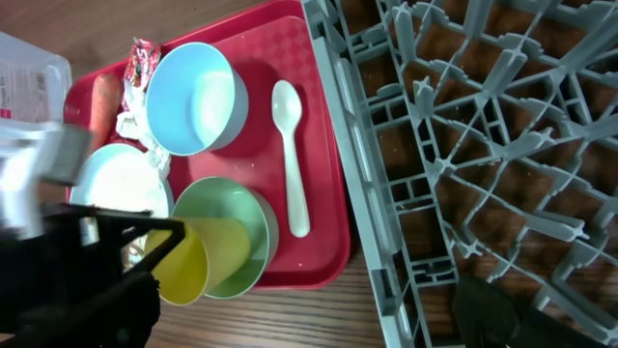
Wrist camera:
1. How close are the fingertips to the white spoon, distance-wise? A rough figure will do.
22 centimetres
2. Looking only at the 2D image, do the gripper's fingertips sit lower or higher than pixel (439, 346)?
higher
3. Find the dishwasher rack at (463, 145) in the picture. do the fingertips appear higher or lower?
lower
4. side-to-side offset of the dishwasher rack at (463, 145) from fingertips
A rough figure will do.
right 13 centimetres
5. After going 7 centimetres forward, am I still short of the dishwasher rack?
yes
